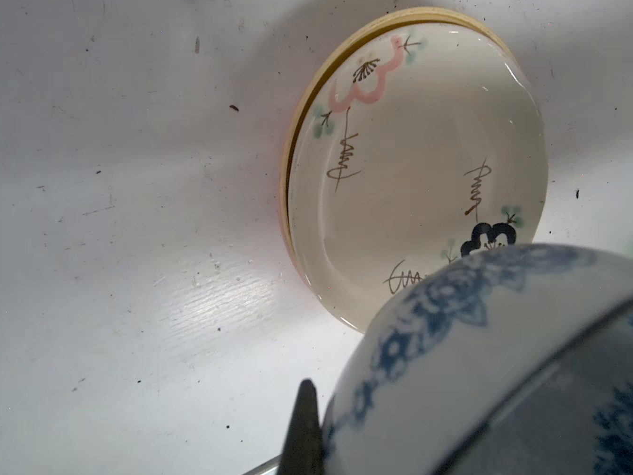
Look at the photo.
In the direction the gripper is pointing, would moving 0.2 m leave the fingertips short of the cream floral plate at pixel (411, 171)? Answer: Nope.
Horizontally, is the cream floral plate at pixel (411, 171) to the left or right of the gripper in the frame? Answer: right
In this photo, is the pale yellow plate at pixel (420, 15) on the right or the left side of the gripper? Answer: right
Looking from the cream floral plate at pixel (411, 171) in the image, is the pale yellow plate at pixel (420, 15) up or down? Answer: up
